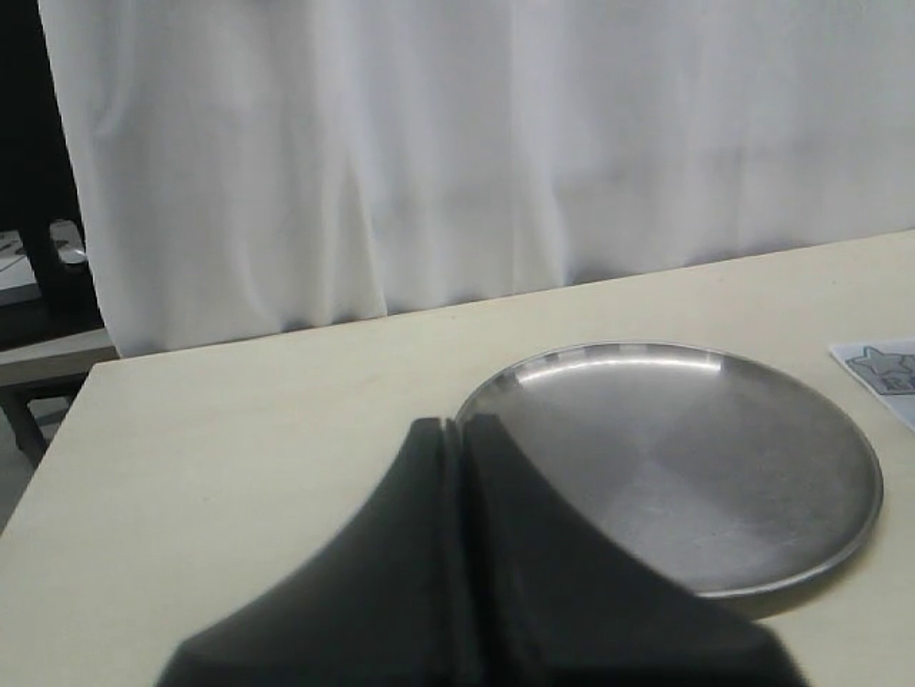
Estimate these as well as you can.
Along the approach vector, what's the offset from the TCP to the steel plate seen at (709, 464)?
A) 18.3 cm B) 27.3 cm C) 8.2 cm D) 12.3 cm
B) 27.3 cm
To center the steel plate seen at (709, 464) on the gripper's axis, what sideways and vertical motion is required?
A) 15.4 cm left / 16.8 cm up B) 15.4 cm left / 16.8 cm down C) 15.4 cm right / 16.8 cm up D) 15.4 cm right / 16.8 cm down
D) 15.4 cm right / 16.8 cm down
